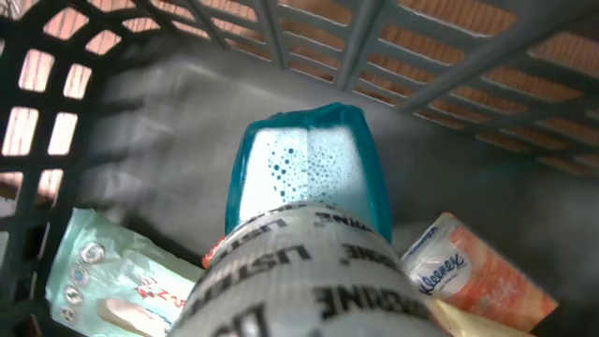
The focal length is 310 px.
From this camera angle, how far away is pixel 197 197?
0.655 ft

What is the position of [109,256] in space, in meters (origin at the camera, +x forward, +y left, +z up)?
(0.178, 0.114, -0.052)

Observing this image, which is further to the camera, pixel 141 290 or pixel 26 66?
pixel 141 290

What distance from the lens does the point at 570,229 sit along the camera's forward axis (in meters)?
0.183

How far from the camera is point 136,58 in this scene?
0.612 feet

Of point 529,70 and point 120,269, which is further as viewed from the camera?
point 120,269

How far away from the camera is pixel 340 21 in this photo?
0.314ft

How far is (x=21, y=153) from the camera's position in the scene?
0.157 metres

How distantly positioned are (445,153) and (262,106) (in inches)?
4.57

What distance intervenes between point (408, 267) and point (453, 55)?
0.127 m

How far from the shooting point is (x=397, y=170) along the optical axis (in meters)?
0.187

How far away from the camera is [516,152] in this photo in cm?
17.1

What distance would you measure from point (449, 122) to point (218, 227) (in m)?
0.153

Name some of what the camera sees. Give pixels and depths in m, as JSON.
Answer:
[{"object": "tissue pack", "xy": [482, 276], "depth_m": 0.164}, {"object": "pale green packet", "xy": [99, 276], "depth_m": 0.178}]

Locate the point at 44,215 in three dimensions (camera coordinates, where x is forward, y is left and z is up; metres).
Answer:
(0.183, 0.157, -0.028)

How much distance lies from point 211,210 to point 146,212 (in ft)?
0.148

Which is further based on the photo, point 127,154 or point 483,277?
point 127,154

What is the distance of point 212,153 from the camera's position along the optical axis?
0.643 feet
